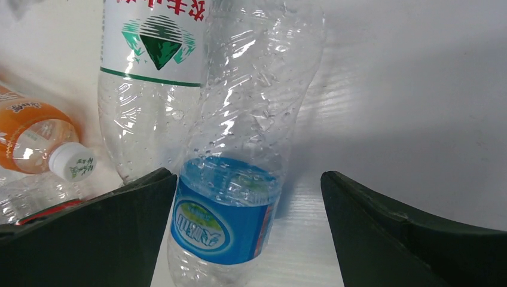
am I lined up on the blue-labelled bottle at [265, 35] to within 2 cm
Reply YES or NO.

NO

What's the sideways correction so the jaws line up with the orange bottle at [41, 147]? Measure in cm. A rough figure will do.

17 cm left

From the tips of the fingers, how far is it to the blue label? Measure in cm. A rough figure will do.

About 3 cm

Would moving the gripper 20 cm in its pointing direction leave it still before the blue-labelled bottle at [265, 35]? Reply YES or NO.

NO

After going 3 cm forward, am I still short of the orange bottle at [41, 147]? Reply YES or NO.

YES

